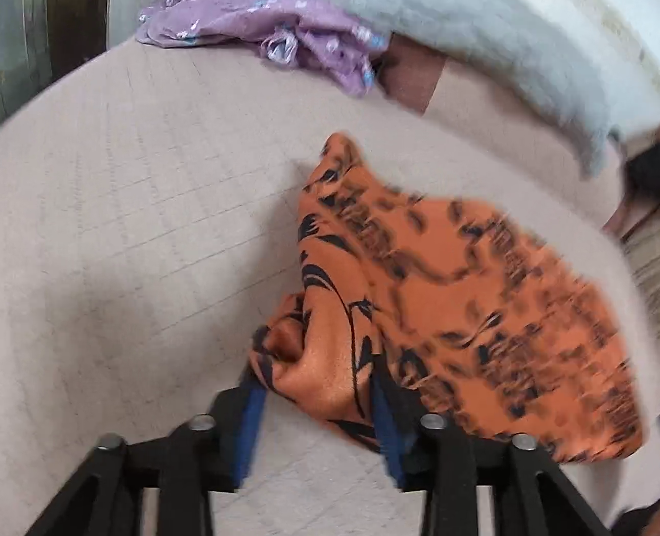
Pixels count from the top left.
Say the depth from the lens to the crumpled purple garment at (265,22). 38.9 cm
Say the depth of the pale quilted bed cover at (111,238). 19.5 cm
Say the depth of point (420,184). 37.3 cm
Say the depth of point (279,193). 27.4 cm
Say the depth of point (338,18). 40.0 cm
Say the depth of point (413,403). 8.9 cm
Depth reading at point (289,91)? 40.3 cm
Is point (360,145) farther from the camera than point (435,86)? no
